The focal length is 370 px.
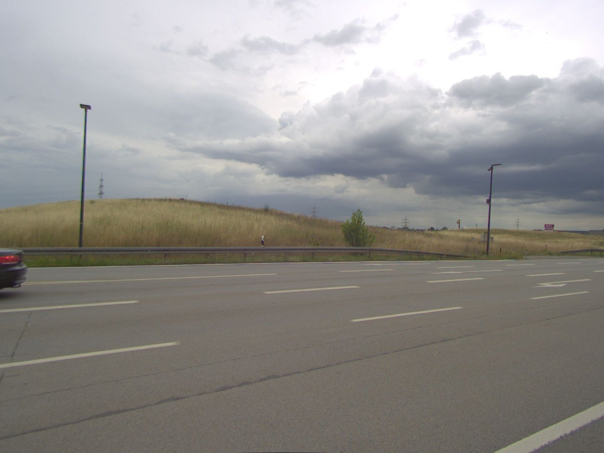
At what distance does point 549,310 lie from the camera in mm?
7717

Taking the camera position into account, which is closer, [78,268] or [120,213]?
[78,268]

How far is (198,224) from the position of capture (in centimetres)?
2466

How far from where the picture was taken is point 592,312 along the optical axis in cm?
762

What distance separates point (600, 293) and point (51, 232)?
2433 centimetres

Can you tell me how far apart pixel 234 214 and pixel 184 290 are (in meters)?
24.0

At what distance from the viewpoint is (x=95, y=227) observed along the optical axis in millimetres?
22550

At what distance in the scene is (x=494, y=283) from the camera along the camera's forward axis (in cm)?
1169

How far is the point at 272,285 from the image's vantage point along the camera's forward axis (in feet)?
32.0

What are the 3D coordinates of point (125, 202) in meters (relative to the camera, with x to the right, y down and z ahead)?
(-19.12, -2.51, 39.44)

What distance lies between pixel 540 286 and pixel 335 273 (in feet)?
20.4

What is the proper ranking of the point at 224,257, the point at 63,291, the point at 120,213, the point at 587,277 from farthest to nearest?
1. the point at 120,213
2. the point at 224,257
3. the point at 587,277
4. the point at 63,291

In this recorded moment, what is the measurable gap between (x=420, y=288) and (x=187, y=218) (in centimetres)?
1953

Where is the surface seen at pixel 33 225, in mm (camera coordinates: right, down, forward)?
(-15912, -63, 21310)

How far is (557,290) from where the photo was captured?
10.6 m

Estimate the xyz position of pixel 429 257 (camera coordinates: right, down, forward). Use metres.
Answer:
(8.00, 1.89, 23.73)

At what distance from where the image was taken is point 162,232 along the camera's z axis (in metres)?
22.9

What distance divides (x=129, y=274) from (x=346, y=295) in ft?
23.0

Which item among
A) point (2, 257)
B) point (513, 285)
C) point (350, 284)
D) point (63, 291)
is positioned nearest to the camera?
point (2, 257)

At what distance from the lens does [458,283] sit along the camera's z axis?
11.3 metres

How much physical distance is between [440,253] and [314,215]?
78.1 ft

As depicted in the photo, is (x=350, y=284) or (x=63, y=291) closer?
(x=63, y=291)
